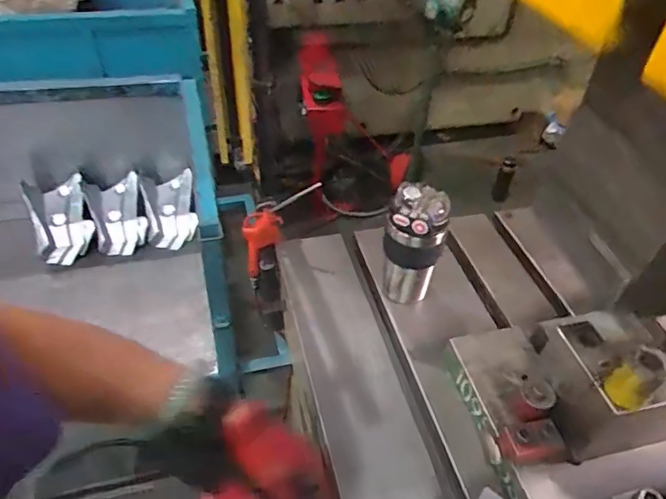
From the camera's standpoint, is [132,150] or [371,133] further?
[371,133]

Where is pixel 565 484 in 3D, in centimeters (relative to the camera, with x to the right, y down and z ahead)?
(25.7, 25.8, 56.0)

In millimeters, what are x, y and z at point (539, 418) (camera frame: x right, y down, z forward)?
(234, 192, 576)

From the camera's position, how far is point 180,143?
1.305 m

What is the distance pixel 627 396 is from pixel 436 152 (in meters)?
2.140

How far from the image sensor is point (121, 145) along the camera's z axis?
1371mm

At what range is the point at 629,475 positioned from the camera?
21.42 inches

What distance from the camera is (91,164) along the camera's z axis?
1.457m

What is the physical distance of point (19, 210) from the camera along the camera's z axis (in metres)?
1.211

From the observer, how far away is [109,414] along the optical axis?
1.350 ft

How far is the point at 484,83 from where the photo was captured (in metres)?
2.279

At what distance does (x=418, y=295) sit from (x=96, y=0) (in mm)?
2147

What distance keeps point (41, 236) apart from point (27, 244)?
4.2 cm

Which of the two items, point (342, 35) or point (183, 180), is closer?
point (183, 180)

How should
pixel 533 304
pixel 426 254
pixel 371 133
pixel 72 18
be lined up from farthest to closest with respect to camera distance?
1. pixel 371 133
2. pixel 72 18
3. pixel 533 304
4. pixel 426 254

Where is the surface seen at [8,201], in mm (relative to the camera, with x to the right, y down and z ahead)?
(-769, -113, 1207)

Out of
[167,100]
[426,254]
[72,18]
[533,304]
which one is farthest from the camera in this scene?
[72,18]

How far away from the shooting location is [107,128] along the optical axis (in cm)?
133.8

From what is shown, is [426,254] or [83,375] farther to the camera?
[426,254]

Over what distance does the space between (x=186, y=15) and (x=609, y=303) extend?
137.2 cm

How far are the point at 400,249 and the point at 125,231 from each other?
79.3 cm

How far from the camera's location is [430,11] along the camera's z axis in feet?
5.113

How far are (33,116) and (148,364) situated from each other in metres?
1.208
